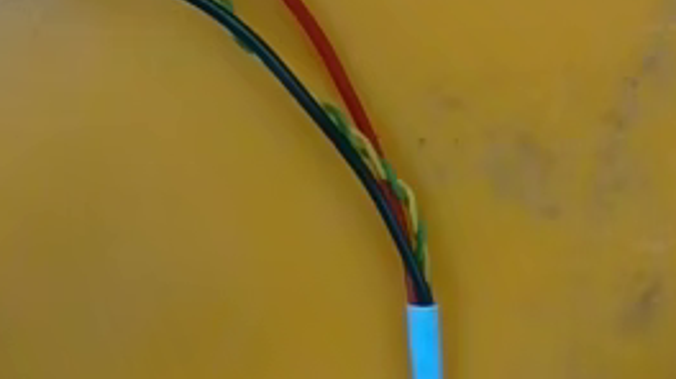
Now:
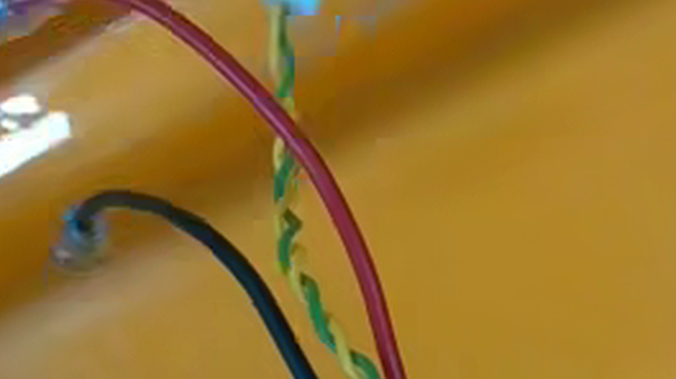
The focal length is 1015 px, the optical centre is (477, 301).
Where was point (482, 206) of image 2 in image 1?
out of view
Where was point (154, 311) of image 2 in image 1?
out of view
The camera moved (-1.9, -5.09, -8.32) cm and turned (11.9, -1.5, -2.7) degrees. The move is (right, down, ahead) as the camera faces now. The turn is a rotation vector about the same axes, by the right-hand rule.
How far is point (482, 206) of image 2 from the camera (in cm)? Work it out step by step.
Match in image 1: out of view, so can't triangulate
Depth ~ 20.9 cm
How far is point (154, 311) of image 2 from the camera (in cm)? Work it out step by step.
Match in image 1: out of view, so can't triangulate
Depth ~ 21.5 cm
